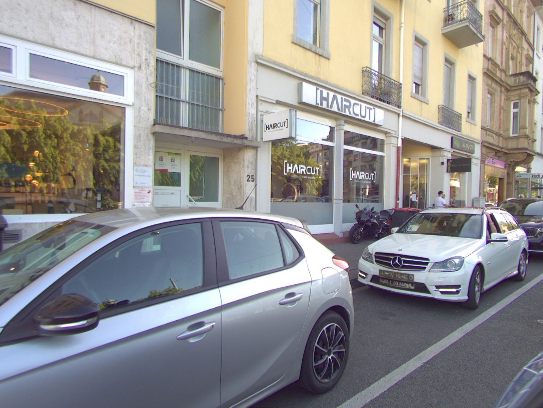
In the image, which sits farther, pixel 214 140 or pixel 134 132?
pixel 214 140

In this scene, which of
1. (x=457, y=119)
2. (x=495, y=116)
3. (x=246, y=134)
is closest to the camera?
(x=246, y=134)

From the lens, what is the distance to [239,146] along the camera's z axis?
309 inches

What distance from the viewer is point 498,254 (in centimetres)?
553

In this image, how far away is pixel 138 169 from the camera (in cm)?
605

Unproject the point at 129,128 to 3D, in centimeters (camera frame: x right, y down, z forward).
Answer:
(-254, -130, 595)

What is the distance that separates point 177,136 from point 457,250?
5.36m

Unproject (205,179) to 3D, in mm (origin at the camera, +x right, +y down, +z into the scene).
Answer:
(-1775, -645, 8981)

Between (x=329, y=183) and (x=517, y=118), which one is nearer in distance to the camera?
(x=329, y=183)

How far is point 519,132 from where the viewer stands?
21302 millimetres

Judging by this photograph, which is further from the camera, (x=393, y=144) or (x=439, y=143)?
(x=439, y=143)

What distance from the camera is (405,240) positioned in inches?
218

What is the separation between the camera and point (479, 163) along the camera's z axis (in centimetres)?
1817

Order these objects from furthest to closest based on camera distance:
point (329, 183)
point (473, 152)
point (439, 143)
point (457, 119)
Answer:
point (473, 152) → point (457, 119) → point (439, 143) → point (329, 183)

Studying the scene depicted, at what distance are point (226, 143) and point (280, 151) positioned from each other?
8143 mm

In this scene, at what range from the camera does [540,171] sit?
26.3m

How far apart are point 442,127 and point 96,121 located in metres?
13.6

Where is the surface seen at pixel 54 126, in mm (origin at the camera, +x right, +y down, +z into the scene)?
(-7533, -2573, 11485)

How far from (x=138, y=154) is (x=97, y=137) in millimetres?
2633

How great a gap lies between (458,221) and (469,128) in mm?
11654

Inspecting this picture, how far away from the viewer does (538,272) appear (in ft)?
24.3

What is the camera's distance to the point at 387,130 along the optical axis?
39.9 feet

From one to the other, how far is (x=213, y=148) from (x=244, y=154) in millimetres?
893
